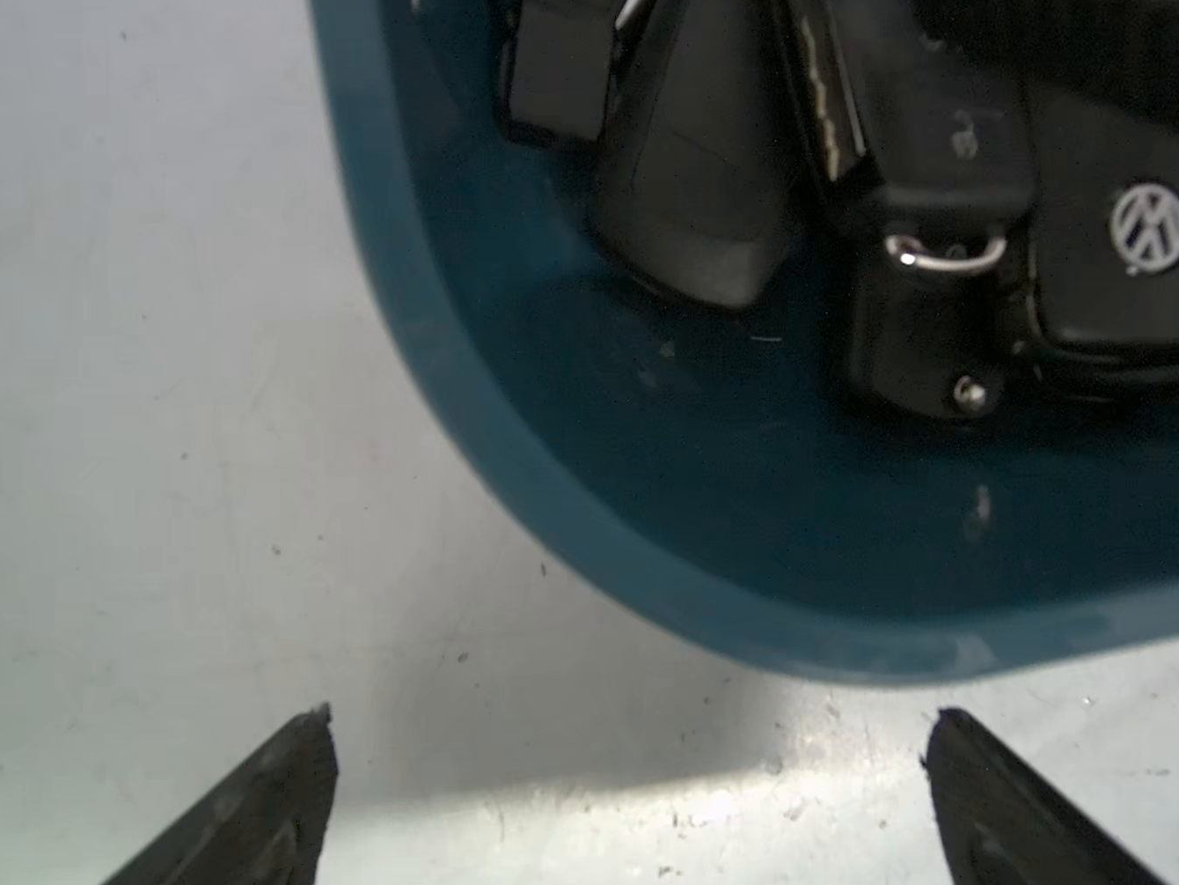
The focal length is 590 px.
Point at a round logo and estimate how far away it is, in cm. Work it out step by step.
Pixel: (1149, 212)
Endpoints: (1125, 190), (1175, 264)
Size in pixels = √((1175 − 1125)² + (264 − 190)²) = 89 px
Physical size ≈ 1.3 cm
Depth = focal length × physical size ÷ size in pixels = 590 × 1.3 ÷ 89 = 8.6 cm
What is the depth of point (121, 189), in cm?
10.2
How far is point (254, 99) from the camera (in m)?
0.105
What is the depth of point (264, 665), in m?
0.104
